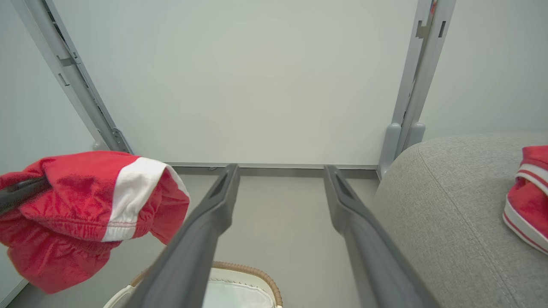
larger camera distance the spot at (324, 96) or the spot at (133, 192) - the spot at (324, 96)
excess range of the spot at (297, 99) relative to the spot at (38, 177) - 45 centimetres
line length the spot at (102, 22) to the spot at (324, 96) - 65 centimetres
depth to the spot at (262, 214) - 67 centimetres
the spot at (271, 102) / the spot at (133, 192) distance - 50 centimetres
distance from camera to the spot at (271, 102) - 63 centimetres
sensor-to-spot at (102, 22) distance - 56 centimetres
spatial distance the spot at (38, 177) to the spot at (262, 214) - 56 centimetres
